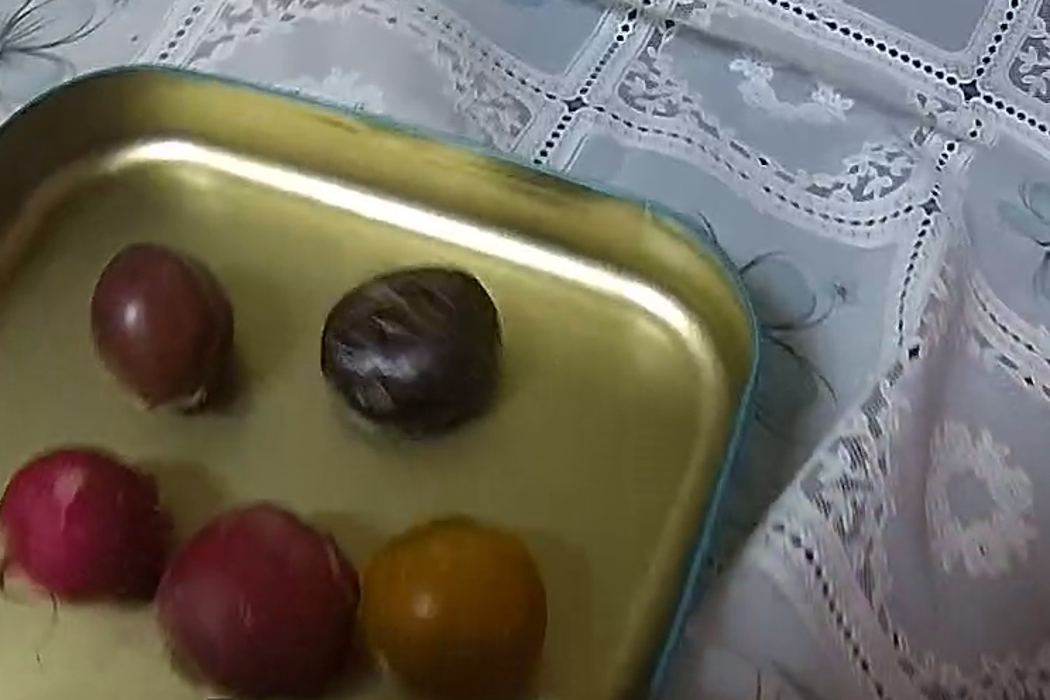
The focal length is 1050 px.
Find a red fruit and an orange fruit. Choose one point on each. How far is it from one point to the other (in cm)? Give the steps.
Red fruit: pixel (260, 603), depth ≈ 19.7 cm
Orange fruit: pixel (455, 597), depth ≈ 19.6 cm
Gap in the image plane ≈ 3.7 cm
Depth gap = 19.7 − 19.6 = 0.1 cm
Straight-line distance = √(gap in the image plane² + depth gap²) = √(3.7² + 0.1²) = 3.7 cm
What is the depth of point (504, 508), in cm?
23.7
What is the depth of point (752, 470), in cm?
25.3
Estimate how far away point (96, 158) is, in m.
0.29
